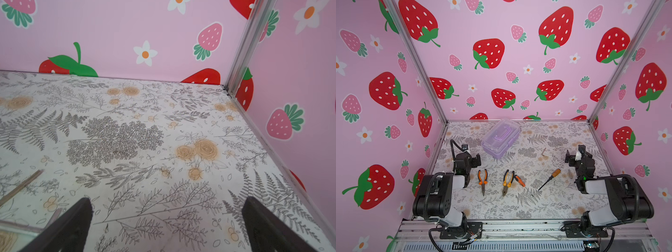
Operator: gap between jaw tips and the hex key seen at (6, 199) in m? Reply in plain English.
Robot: 0.211 metres in a straight line.
